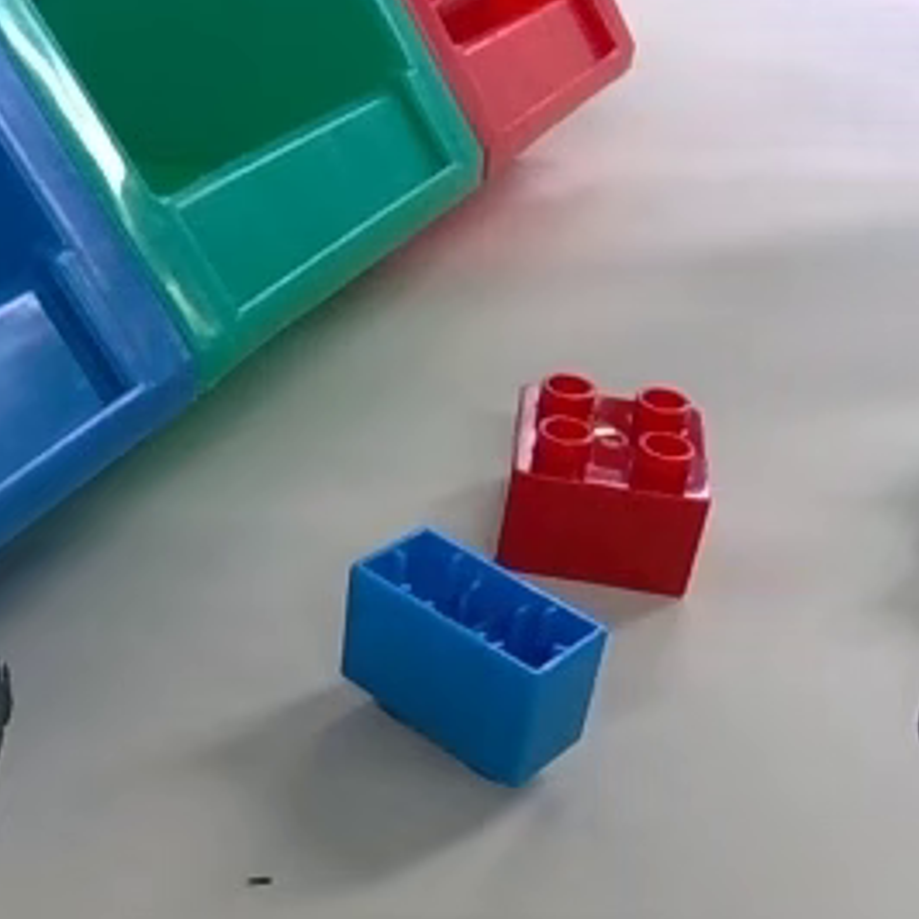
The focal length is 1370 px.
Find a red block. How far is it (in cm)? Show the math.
Location: (606, 502)
Opposite edges: (513, 467), (711, 498)
Size in pixels = √((711 − 513)² + (498 − 467)²) = 200 px
Real size ≈ 3.0 cm
Depth = focal length × real size ÷ size in pixels = 1370 × 3.0 ÷ 200 = 20.6 cm
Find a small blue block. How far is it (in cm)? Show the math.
Location: (468, 654)
Opposite edges: (351, 591), (583, 722)
Size in pixels = √((583 − 351)² + (722 − 591)²) = 266 px
Real size ≈ 3.4 cm
Depth = focal length × real size ÷ size in pixels = 1370 × 3.4 ÷ 266 = 17.5 cm
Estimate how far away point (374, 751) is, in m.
0.18
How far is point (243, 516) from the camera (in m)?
0.22
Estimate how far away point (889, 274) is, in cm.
32.7
